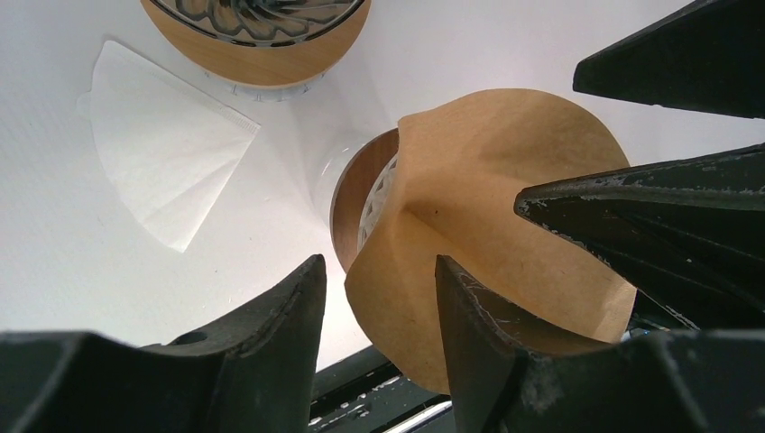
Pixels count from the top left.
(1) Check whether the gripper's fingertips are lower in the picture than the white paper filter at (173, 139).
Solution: yes
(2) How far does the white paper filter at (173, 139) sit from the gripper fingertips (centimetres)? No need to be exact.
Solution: 23 centimetres
